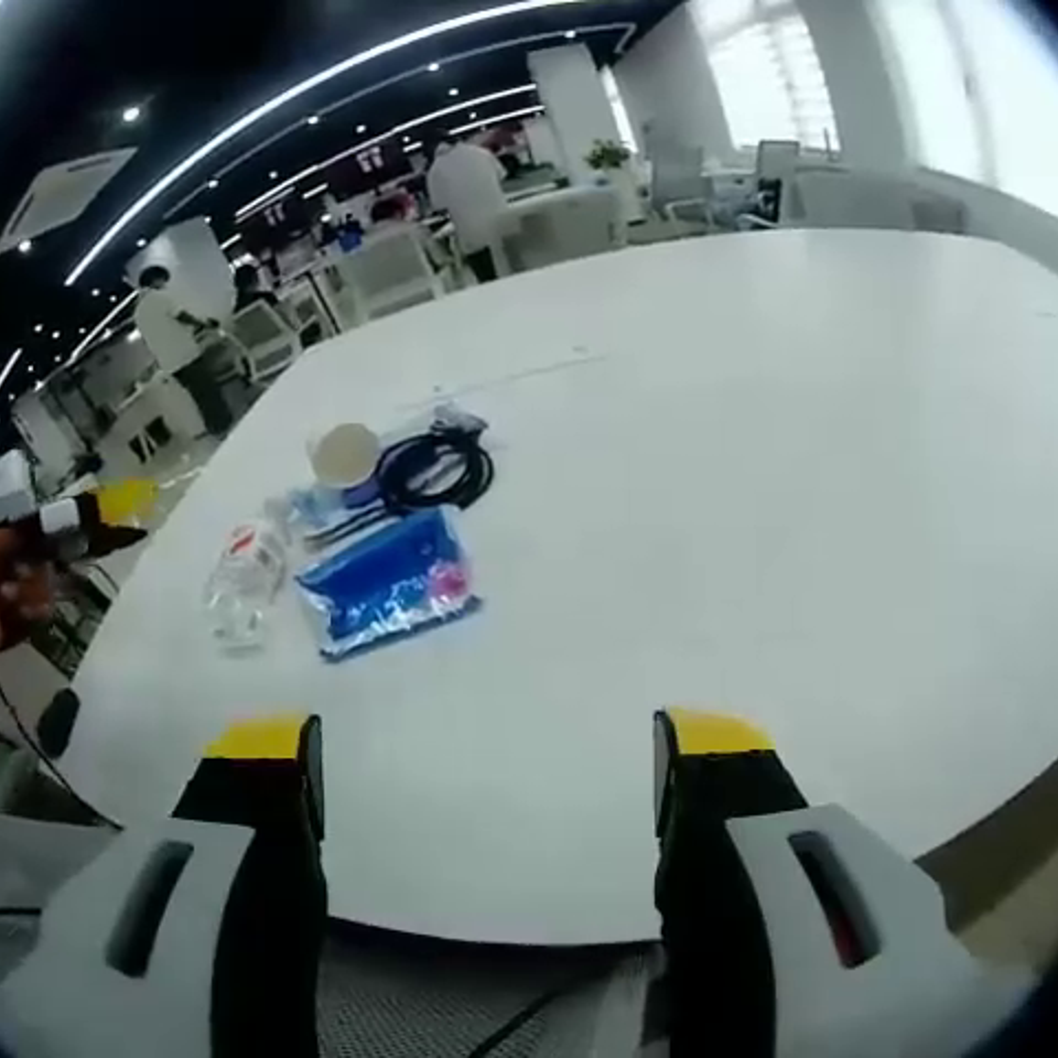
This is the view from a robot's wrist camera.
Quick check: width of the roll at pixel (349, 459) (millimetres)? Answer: 71 millimetres
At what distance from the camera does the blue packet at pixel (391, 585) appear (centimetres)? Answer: 34.2 centimetres
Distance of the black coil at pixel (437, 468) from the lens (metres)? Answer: 0.457 metres
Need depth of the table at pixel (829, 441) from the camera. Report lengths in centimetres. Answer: 31.1 centimetres
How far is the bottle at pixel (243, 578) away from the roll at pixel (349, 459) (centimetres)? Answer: 16.0 centimetres
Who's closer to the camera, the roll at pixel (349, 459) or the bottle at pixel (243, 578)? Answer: The bottle
